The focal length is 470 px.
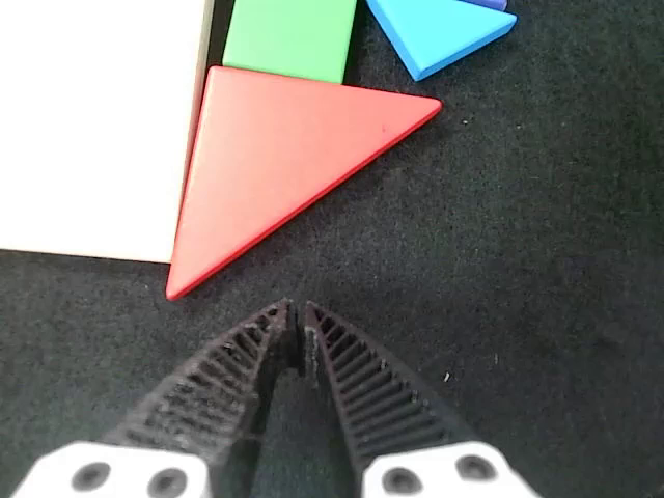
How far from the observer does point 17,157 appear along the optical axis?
0.14 m

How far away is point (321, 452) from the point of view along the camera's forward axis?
0.14 m

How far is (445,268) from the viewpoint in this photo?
13.9 cm

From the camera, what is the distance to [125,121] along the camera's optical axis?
0.14m

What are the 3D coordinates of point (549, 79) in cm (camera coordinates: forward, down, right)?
(14.6, -5.0, 6.9)

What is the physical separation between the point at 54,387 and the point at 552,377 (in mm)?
142

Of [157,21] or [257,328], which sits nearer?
[257,328]

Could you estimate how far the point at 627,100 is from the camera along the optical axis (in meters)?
0.14

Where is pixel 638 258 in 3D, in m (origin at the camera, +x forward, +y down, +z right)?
(0.140, 0.005, 0.092)

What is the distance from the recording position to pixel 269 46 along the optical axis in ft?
0.45

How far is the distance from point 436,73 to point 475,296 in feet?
0.23

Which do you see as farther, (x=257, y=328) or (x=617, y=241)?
(x=617, y=241)

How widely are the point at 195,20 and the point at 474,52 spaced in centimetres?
8.6

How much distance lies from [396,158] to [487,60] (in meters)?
0.04

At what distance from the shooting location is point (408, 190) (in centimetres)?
14.2

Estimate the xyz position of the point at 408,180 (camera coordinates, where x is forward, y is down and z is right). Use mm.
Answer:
(142, -19, 25)

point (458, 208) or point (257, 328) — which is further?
point (458, 208)

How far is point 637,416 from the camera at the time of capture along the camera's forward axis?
135 mm

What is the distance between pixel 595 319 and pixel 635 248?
0.080 feet

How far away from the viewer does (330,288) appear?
5.45 inches
